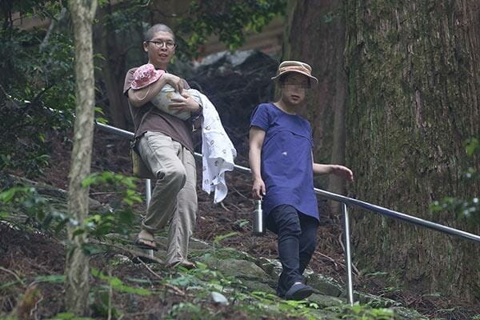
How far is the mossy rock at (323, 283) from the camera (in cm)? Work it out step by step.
Opposite edges: (304, 275), (343, 289)
True size ≈ 32.7 cm
Size in the image = √((343 − 304)² + (289 − 275)²) = 41 px
Focal length ≈ 2310 px
Distance from the camera = focal length × true size / size in the image = 2310 × 32.7 / 41 = 1842.4 cm
